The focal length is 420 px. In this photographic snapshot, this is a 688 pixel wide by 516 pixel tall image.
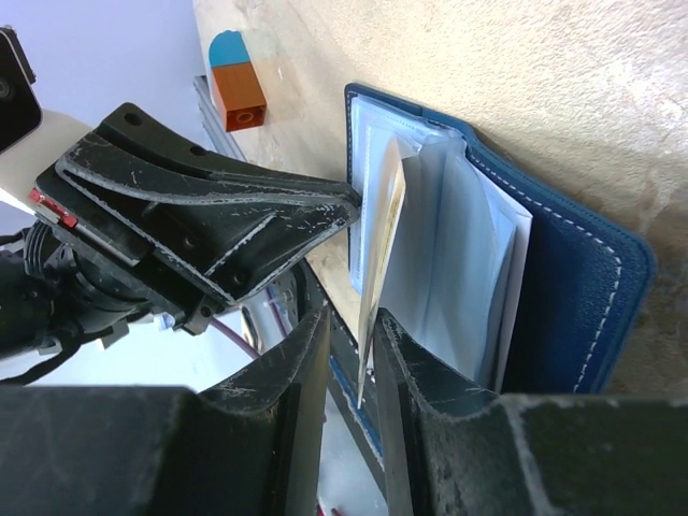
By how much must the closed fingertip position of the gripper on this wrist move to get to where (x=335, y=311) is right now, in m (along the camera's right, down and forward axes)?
(-0.011, 0.017, 0.172)

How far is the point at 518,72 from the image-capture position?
108 mm

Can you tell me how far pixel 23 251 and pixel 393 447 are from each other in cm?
23.2

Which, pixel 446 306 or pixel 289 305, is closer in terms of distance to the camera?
pixel 446 306

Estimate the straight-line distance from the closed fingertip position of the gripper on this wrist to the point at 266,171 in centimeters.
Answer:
8.5

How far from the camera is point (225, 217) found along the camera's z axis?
19.2 centimetres

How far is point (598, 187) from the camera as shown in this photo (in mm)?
98

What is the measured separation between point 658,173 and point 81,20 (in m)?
0.587

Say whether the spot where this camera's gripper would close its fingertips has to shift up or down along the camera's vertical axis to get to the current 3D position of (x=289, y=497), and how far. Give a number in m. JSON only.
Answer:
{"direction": "down", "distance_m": 0.022}

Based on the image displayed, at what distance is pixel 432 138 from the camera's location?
0.131 meters

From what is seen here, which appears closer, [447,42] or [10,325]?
[447,42]

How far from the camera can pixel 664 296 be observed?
3.59 inches

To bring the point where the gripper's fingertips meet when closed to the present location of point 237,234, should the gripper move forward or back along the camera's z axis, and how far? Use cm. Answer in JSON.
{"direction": "forward", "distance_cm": 4.8}

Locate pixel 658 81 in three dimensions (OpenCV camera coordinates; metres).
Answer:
(0.059, -0.035, 0.080)

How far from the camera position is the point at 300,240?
196mm

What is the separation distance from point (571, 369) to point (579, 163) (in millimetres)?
52

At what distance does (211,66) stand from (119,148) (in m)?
0.169

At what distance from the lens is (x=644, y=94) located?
83mm

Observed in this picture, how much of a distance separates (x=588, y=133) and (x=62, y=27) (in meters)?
0.575

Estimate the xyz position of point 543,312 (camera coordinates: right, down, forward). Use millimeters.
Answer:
(52, 13, 114)

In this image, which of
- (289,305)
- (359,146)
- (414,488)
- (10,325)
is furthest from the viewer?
(289,305)

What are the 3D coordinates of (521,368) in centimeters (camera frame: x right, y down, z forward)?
(5.1, 3.1, 12.7)

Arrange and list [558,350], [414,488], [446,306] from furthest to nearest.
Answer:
[446,306], [558,350], [414,488]

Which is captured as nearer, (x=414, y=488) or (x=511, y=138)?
(x=414, y=488)

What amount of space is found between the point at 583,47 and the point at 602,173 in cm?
2.8

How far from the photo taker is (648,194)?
0.288 feet

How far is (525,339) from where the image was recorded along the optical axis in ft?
0.404
